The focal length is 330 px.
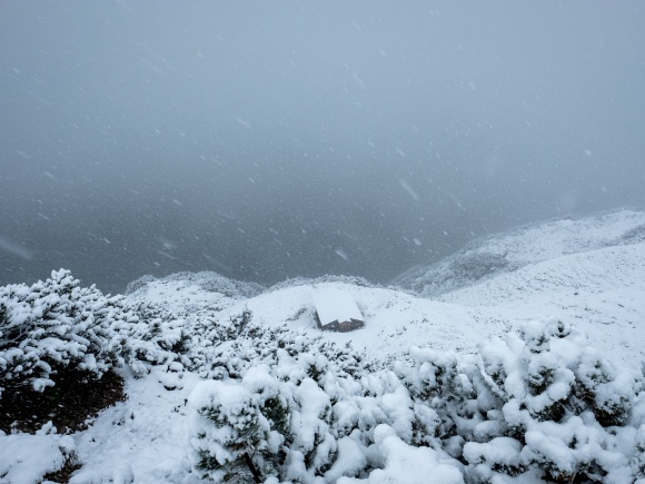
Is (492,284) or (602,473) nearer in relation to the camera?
(602,473)

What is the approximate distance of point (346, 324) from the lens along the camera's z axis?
25.9 m

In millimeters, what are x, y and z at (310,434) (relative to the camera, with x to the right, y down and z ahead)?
(-103, 1685, 2840)

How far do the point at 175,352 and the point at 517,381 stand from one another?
9472mm

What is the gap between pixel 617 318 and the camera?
71.8ft

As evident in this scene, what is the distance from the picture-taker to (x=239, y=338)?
12420 mm

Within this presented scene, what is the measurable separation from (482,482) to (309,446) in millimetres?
1399

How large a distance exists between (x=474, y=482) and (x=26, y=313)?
736 cm

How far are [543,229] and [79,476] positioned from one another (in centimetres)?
6739

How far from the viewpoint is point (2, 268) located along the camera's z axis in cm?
4669

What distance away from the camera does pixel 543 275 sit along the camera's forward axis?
3166 centimetres

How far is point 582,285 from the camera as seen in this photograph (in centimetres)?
2878

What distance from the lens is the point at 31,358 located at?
17.7 feet

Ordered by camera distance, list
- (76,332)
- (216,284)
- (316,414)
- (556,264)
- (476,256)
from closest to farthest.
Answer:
(316,414) → (76,332) → (556,264) → (216,284) → (476,256)

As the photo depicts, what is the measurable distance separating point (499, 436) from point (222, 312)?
31.3m

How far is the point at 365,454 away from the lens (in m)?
2.95

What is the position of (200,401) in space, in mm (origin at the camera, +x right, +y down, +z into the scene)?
(-863, 1129, 2291)

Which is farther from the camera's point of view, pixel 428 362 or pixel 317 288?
pixel 317 288

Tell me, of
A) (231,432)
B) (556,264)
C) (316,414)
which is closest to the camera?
(231,432)

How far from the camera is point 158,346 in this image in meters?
9.10

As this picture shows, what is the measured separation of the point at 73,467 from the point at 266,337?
8.77 meters

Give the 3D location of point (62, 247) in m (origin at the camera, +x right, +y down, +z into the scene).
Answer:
(-43.72, 1.01, 54.17)

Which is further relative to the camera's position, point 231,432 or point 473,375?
point 473,375
